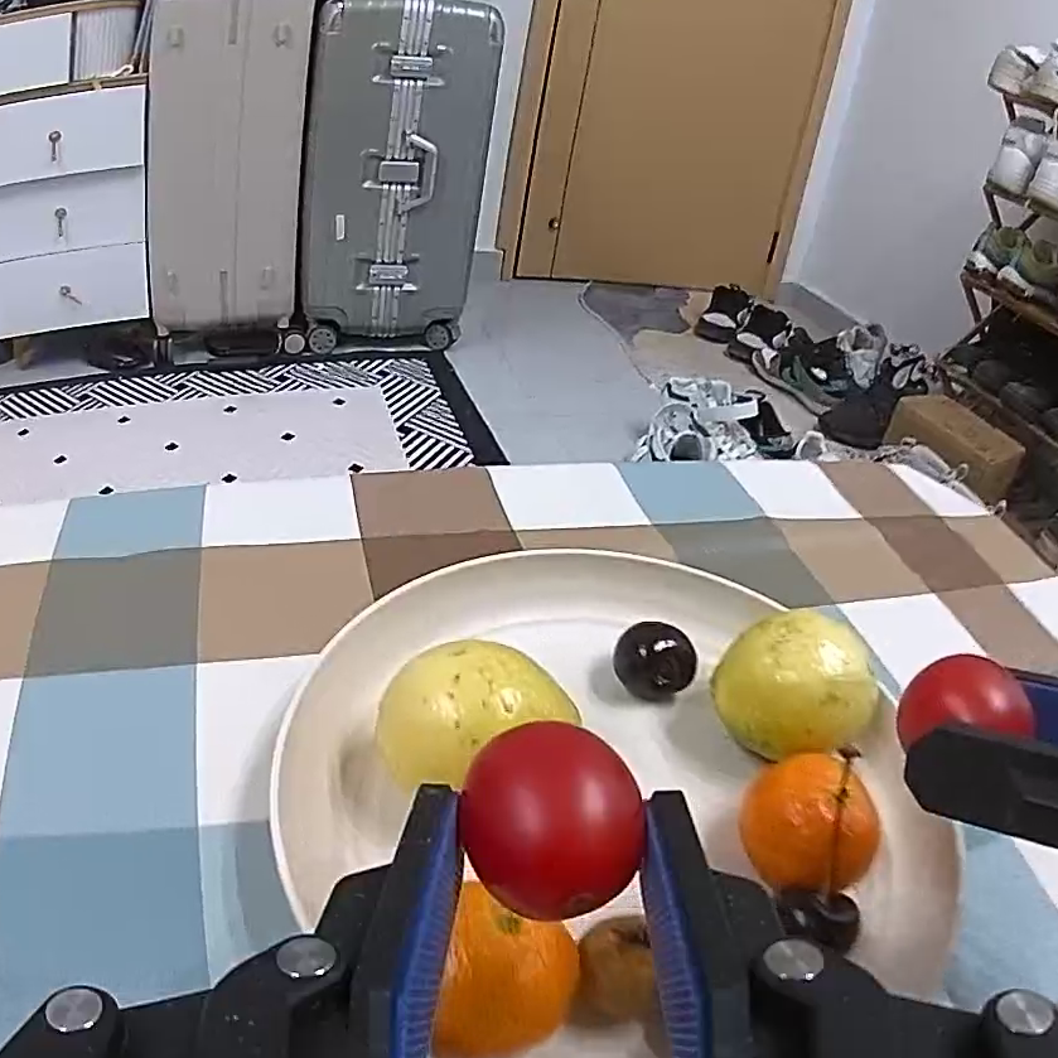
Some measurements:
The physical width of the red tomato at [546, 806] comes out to 0.028 m.
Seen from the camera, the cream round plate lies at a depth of 0.273 m.
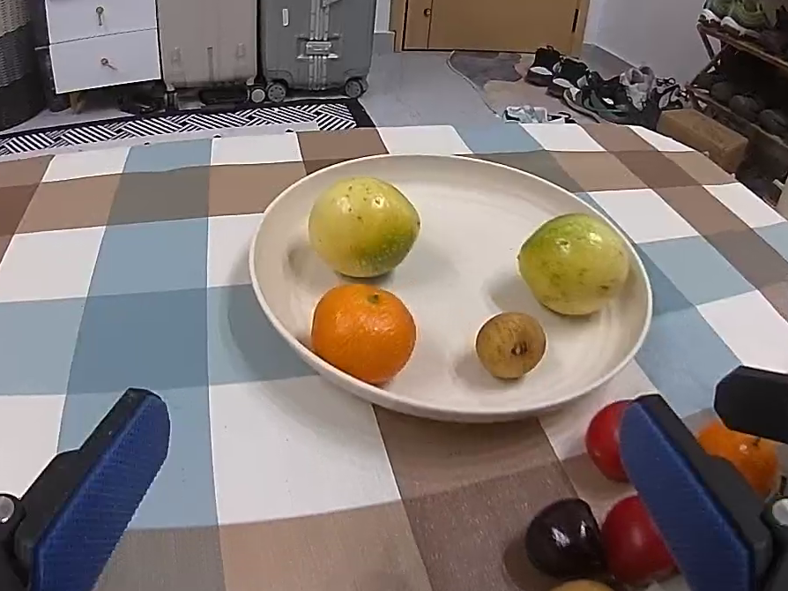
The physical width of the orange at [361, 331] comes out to 0.041 m.
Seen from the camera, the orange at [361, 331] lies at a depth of 0.201 m.
